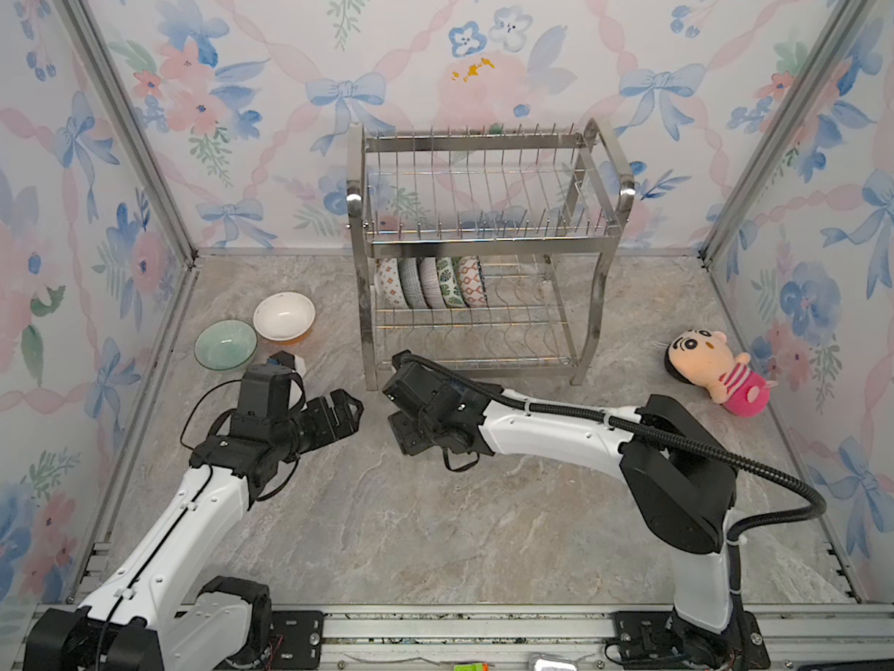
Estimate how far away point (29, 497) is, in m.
0.757
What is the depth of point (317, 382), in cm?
102.0
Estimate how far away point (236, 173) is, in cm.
111.1
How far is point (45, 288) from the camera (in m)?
0.792
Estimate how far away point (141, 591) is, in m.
0.440
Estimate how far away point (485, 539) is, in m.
0.845
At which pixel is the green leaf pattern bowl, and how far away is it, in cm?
(449, 285), 102.0 cm
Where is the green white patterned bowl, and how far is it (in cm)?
(389, 272), 102.2 cm
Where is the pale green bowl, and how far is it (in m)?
(222, 345), 1.040 m
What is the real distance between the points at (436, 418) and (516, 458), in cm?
29.9
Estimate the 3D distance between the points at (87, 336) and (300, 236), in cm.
47.6
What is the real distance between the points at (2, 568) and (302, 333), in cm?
53.6
